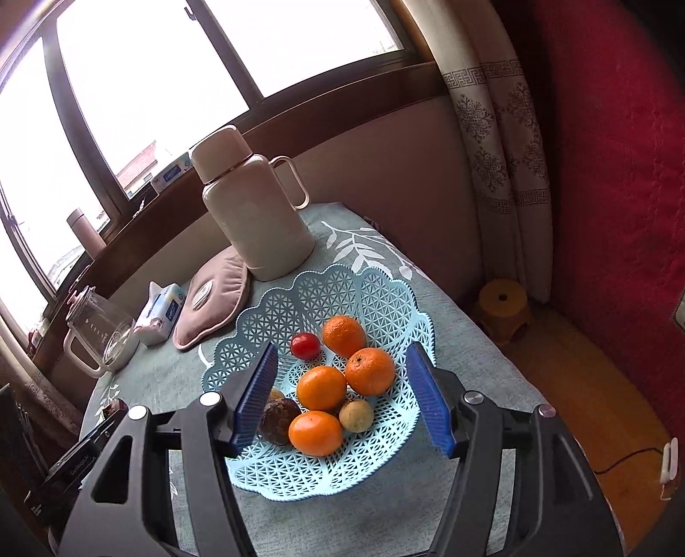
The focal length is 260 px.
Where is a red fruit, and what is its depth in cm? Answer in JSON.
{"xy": [305, 345], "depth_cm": 24.9}
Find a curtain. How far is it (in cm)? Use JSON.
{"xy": [497, 142], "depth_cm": 55.3}
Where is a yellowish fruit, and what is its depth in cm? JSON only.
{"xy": [356, 414], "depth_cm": 17.4}
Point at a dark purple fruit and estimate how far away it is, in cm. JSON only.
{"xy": [278, 420], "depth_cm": 18.8}
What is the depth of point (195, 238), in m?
0.593
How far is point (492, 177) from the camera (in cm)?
63.9
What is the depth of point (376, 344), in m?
0.235
